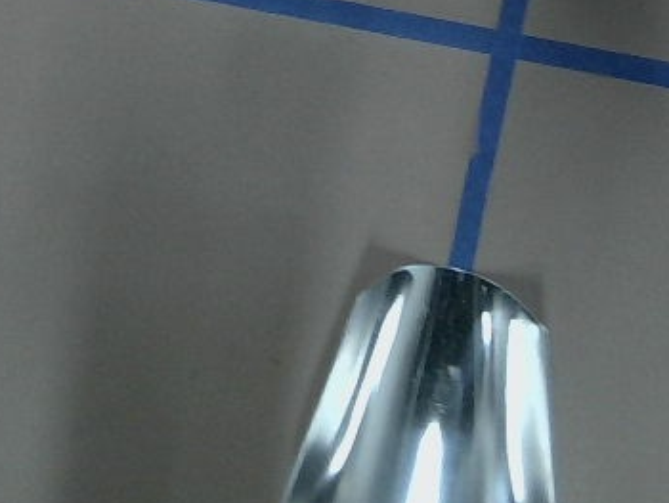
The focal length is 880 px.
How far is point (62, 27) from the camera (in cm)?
35.0
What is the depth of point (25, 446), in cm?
34.4
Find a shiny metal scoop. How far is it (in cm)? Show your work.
Location: (419, 490)
Opposite edges: (310, 428), (549, 428)
Apparent span = 549 - 310 = 239 px
Physical span ≈ 8.8 cm
Depth = focal length · physical span / apparent span = 880 · 8.8 / 239 = 32.4 cm
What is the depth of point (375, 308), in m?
0.327
